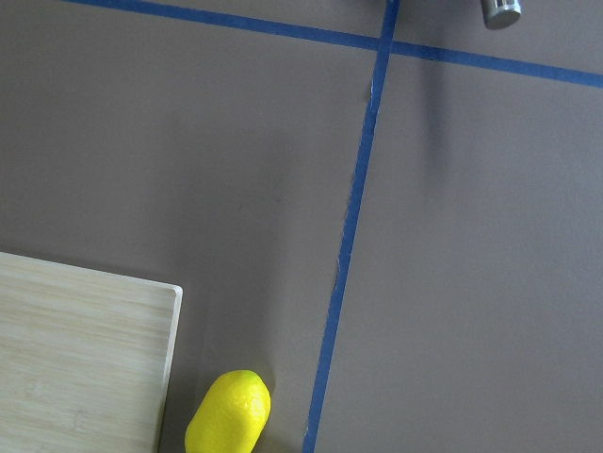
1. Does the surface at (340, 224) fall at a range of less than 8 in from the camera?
no
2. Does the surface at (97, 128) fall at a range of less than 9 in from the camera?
no
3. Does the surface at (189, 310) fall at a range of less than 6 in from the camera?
no
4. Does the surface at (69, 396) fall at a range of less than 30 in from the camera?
yes
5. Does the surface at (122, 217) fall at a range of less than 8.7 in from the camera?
no
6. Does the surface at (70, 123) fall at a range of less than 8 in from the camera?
no
